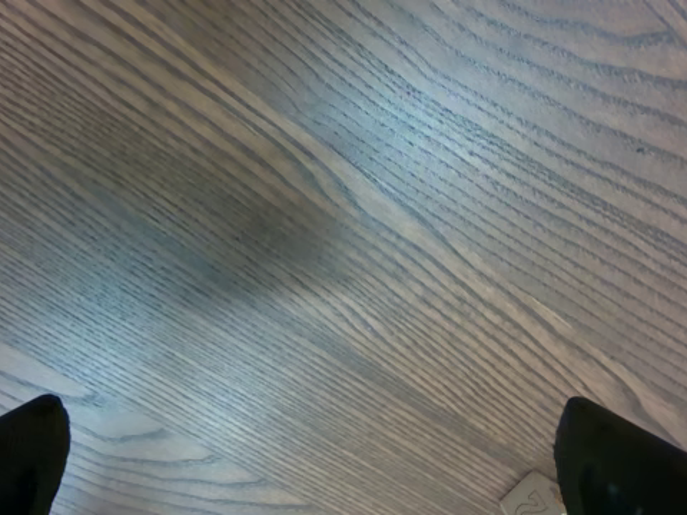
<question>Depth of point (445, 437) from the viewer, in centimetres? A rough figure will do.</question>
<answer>Depth: 26cm.</answer>
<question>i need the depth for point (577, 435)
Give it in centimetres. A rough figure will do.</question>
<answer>Estimated at 9cm.</answer>
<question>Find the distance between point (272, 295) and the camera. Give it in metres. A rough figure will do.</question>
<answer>It's about 0.22m away.</answer>
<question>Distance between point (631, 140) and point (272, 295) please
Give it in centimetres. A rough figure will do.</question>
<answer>Straight line: 18cm.</answer>
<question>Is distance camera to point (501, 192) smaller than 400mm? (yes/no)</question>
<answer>yes</answer>
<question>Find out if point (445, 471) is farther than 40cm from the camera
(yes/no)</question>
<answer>no</answer>
